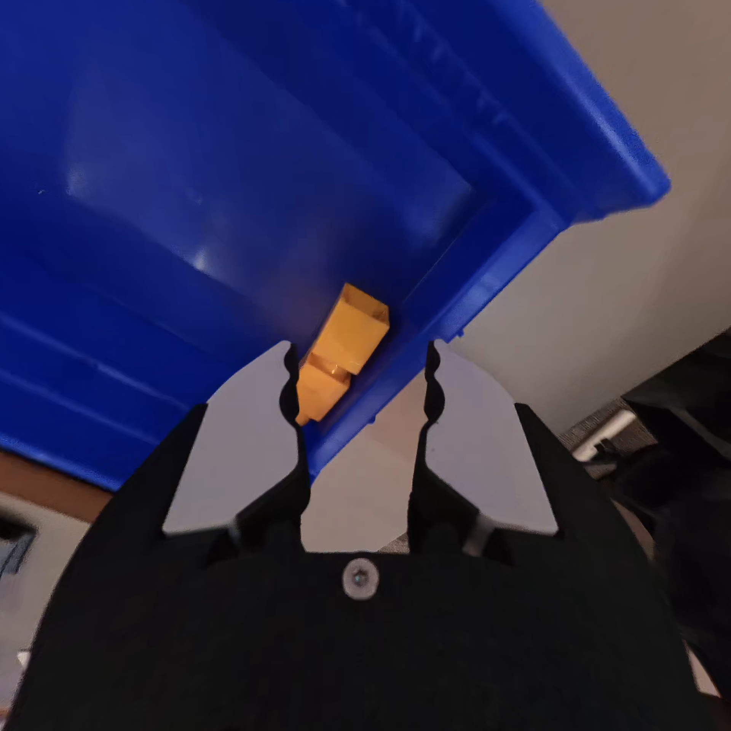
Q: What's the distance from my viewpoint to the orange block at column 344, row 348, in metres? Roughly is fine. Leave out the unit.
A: 0.18
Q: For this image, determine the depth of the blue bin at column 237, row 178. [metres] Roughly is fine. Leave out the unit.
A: 0.16
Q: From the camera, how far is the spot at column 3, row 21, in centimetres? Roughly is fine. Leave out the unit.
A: 14
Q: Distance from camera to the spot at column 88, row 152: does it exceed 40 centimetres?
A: No.
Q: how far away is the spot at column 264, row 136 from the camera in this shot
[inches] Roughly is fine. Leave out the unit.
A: 6
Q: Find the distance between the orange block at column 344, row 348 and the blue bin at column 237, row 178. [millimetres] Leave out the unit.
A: 107
